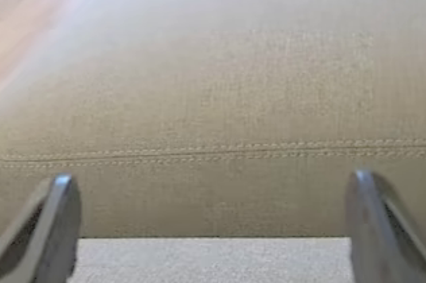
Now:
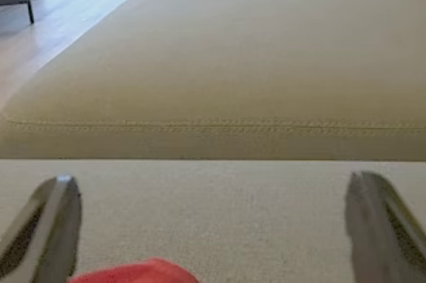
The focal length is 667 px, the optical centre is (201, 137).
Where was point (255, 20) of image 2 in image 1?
out of view
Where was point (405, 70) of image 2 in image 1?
out of view
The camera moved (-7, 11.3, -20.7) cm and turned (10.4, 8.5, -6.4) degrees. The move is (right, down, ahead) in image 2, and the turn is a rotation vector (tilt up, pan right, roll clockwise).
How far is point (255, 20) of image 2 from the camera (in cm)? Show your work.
Match in image 1: out of view, so can't triangulate
Depth: about 95.5 cm
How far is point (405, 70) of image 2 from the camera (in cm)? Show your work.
Match in image 1: out of view, so can't triangulate
Depth: about 74.9 cm
